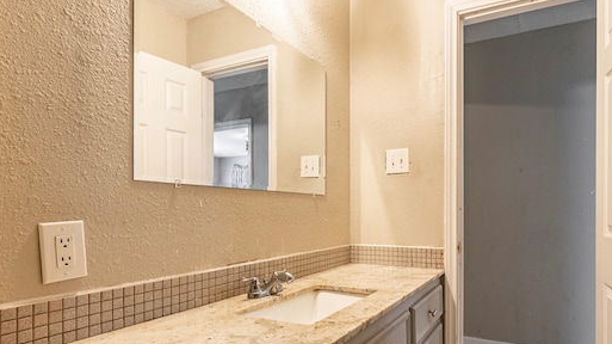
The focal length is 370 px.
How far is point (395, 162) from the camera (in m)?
1.909
